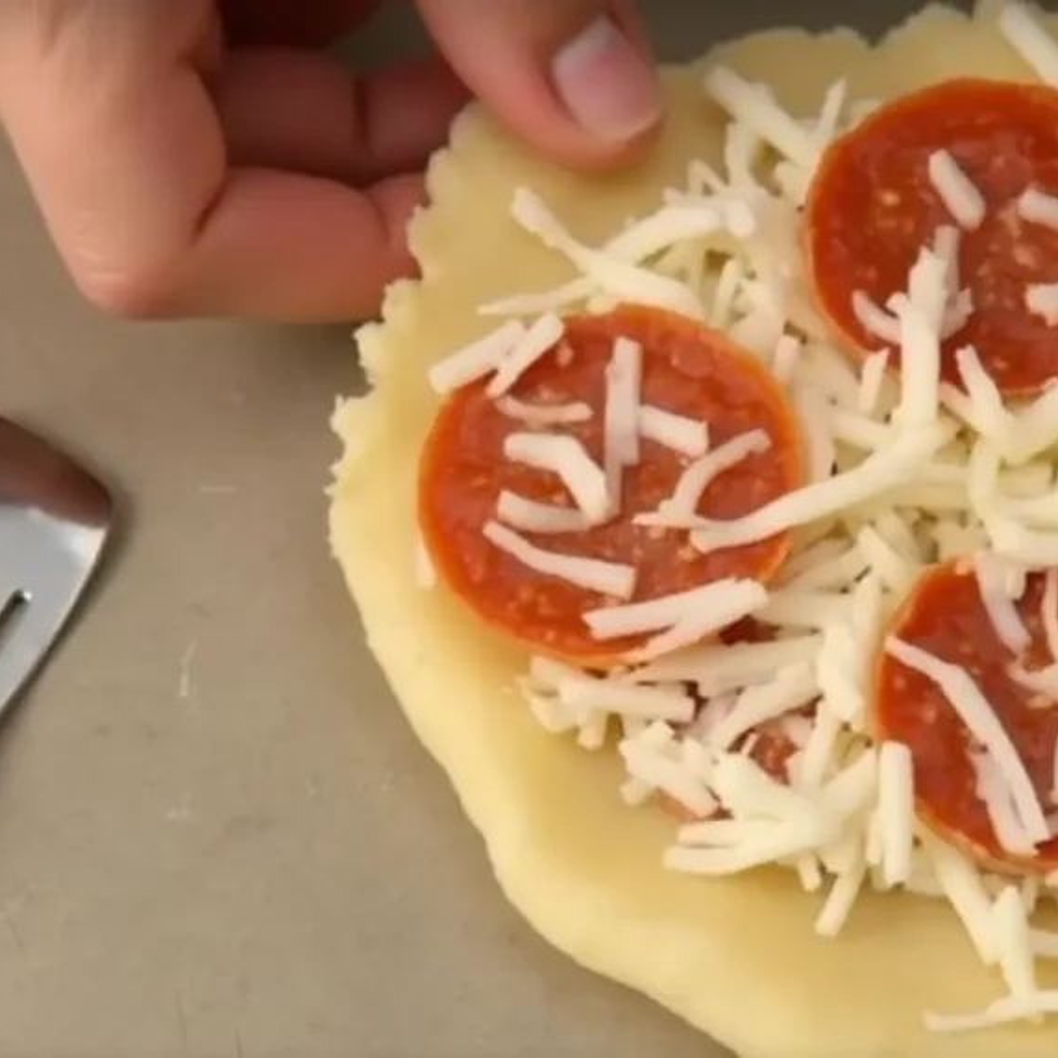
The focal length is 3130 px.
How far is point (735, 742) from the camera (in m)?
0.33
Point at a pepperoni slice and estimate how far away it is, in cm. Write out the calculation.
Pixel: (653, 552)
Endpoints: (439, 570), (775, 385)
Size in pixels = √((775 - 439)² + (570 - 385)²) = 384 px
True size ≈ 4.1 cm
Distance = focal length × true size / size in pixels = 3130 × 4.1 / 384 = 33.4 cm
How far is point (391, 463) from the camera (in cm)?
34.2
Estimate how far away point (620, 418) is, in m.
0.33
